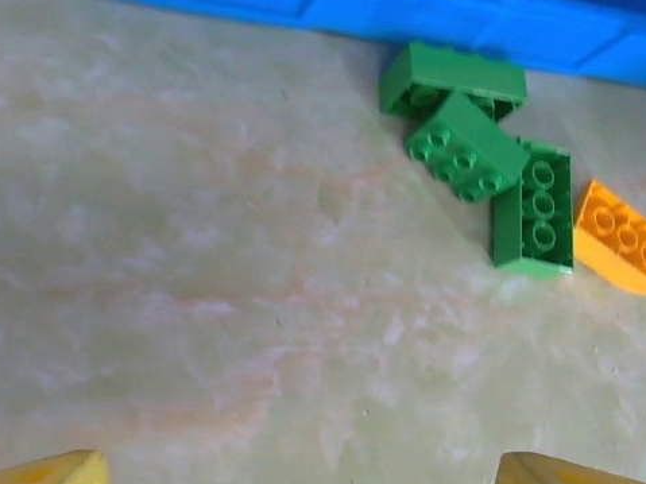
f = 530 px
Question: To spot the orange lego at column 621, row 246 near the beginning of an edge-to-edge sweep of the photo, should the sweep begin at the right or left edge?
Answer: Right.

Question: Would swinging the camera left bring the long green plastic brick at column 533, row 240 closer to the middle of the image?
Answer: No.

